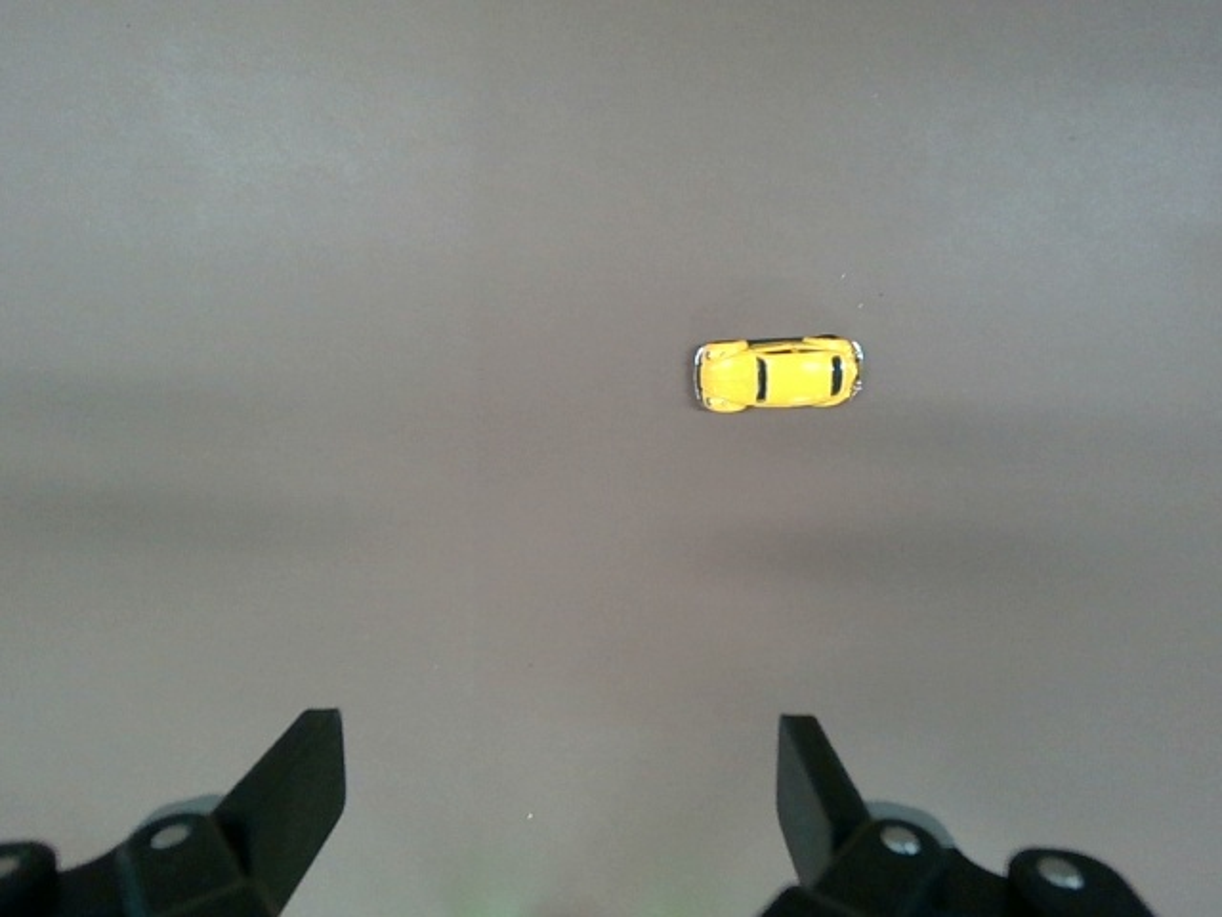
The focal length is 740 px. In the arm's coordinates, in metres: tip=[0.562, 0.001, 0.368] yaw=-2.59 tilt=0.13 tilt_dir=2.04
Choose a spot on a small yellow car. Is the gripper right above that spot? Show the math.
Small yellow car: pixel (778, 371)
Spot straight below the gripper: (600, 416)
Offset right in the picture ≈ 0.117 m
Offset up in the picture ≈ 0.035 m
Picture right, in the arm's axes = (cos(yaw), sin(yaw)) = (cos(-2.59), sin(-2.59)) = (-0.852, -0.524)
Picture up, in the arm's axes = (-sin(yaw), cos(yaw)) = (0.524, -0.852)
Move = offset right * picture right + offset up * picture up = 0.117 * (-0.852, -0.524) + 0.035 * (0.524, -0.852) = (-0.081, -0.091) m
Goal = tip + move = (0.562, 0.001) + (-0.081, -0.091) = (0.481, -0.090) m
Length of the move = sqrt((-0.081)^2 + (-0.091)^2) = 0.122 m
Lined up (within 0.02 m)? 0.122 >= 0.02, so no
